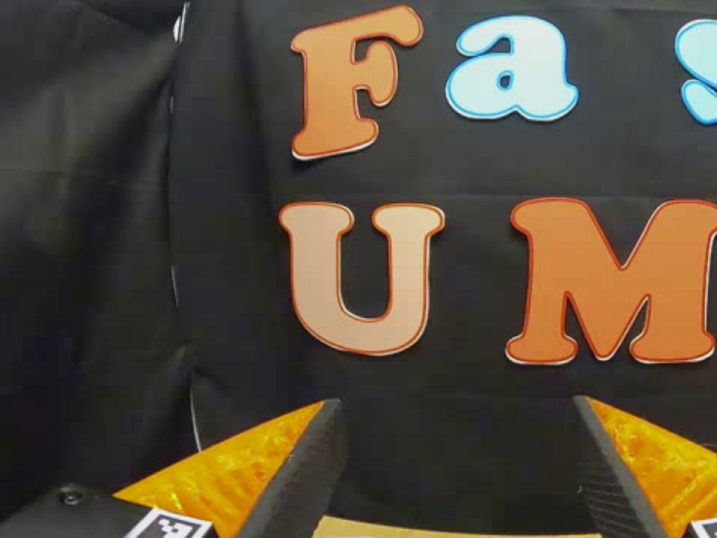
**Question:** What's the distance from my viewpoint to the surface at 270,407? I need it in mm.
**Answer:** 1036

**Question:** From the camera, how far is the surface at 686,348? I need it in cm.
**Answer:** 61.9

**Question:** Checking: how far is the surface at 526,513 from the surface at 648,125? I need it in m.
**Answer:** 0.811

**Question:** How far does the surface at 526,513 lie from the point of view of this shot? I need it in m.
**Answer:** 0.747

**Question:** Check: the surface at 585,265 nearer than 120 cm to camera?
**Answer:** Yep

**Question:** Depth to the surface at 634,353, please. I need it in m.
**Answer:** 0.658

